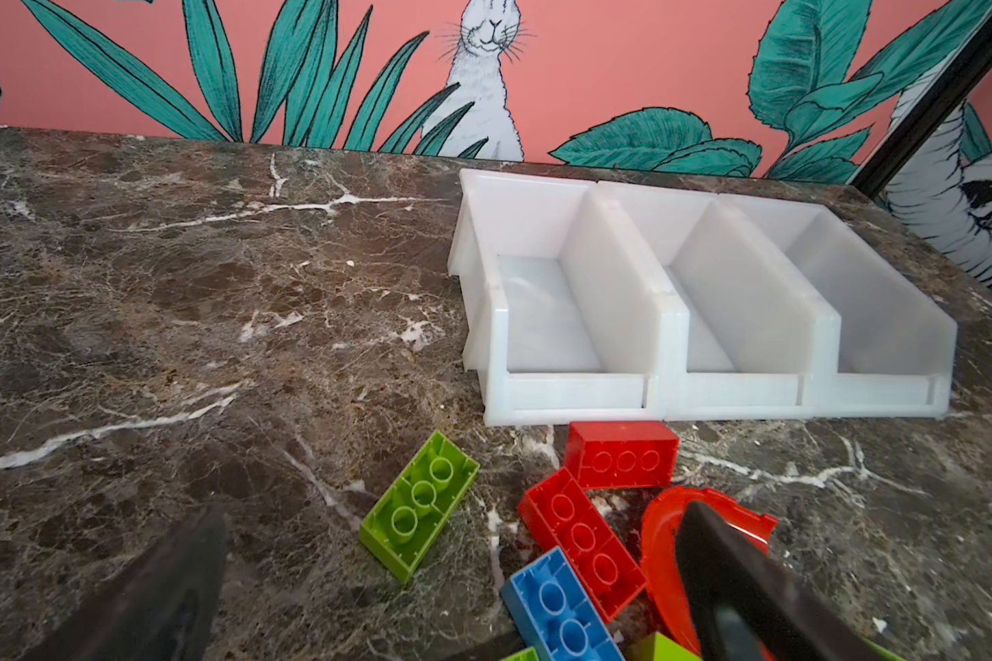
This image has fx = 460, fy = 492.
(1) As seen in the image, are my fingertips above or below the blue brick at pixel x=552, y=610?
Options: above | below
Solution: above
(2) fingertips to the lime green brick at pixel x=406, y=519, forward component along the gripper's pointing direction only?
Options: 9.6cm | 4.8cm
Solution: 9.6cm
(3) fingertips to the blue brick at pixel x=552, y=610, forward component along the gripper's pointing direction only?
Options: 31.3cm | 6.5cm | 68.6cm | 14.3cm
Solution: 6.5cm
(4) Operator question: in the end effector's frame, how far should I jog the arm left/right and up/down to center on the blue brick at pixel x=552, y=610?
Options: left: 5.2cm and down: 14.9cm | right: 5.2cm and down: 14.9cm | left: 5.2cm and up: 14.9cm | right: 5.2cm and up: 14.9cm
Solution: right: 5.2cm and down: 14.9cm
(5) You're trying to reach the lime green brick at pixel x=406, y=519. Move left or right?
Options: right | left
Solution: left
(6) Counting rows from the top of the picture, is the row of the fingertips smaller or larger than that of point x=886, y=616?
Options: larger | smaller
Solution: smaller
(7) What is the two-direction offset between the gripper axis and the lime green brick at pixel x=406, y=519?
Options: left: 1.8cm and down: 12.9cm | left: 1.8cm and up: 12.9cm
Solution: left: 1.8cm and down: 12.9cm
